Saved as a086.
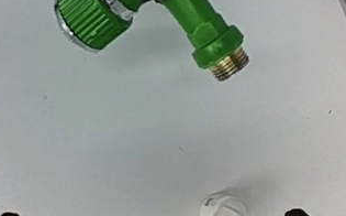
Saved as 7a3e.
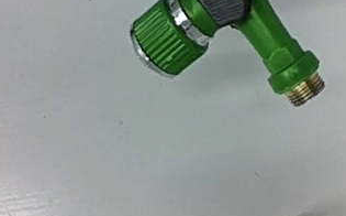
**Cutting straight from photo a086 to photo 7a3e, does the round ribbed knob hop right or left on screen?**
right

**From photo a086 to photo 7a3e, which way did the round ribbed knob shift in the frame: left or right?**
right

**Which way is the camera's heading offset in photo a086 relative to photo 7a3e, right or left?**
right

